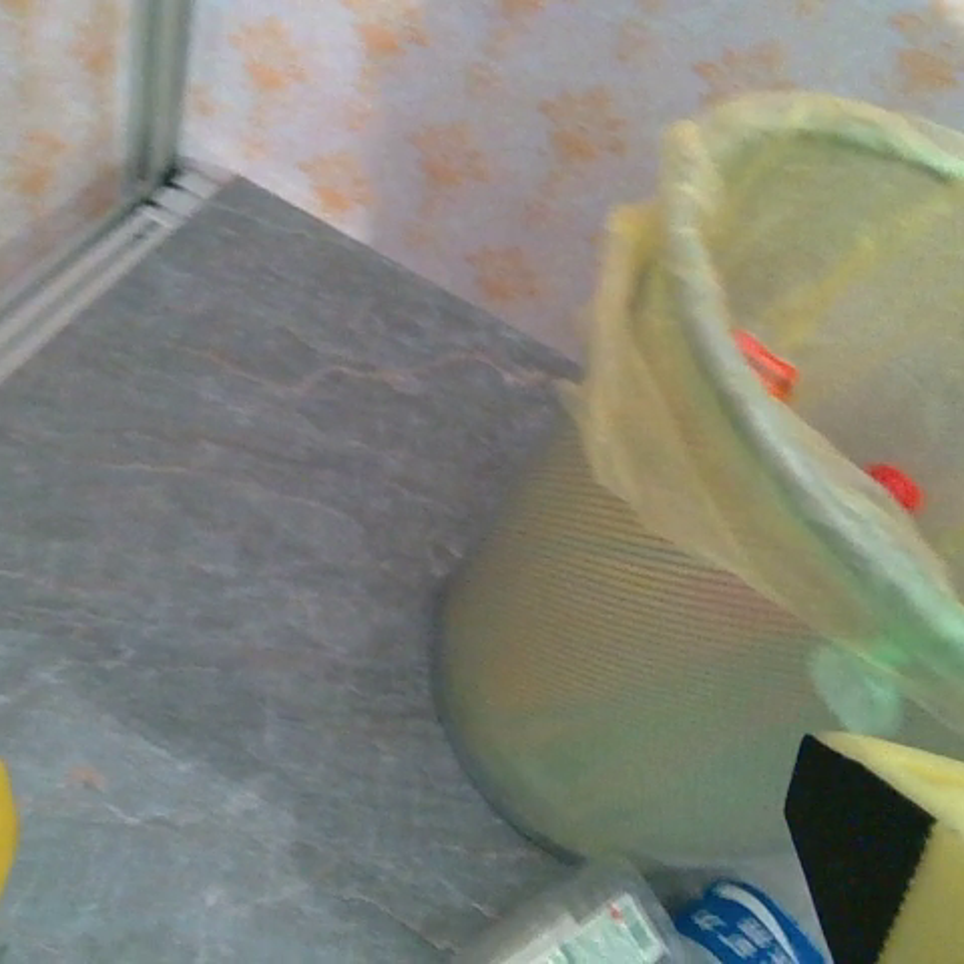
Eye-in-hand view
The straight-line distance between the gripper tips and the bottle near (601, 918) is 29.8 centimetres.
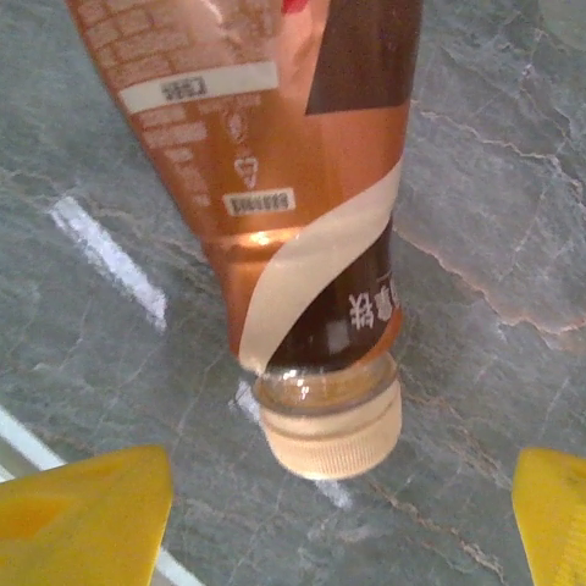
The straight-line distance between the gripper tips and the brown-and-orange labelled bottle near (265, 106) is 6.7 centimetres.
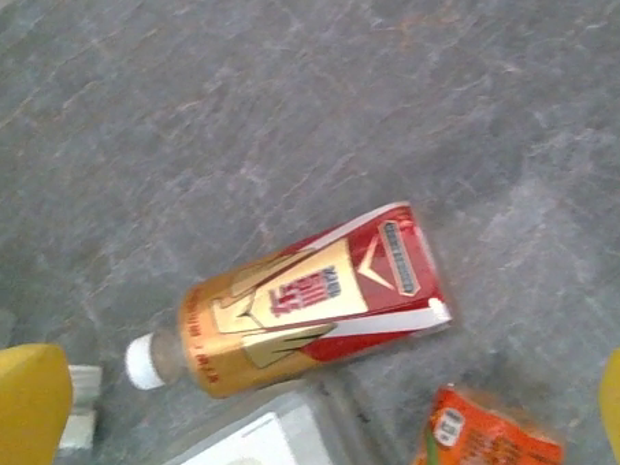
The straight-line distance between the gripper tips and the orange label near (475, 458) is 17.0 centimetres.
